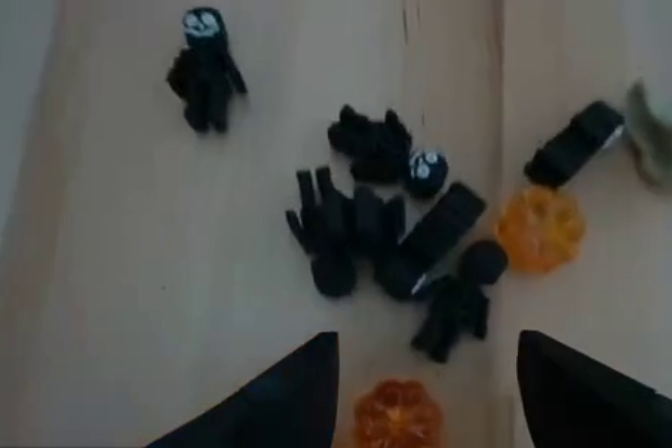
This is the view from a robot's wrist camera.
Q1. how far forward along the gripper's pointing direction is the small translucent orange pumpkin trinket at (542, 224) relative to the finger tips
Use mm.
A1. 28mm in the pointing direction.

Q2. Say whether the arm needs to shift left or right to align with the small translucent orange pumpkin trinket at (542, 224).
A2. That's right.

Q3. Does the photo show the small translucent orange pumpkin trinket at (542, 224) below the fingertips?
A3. No.

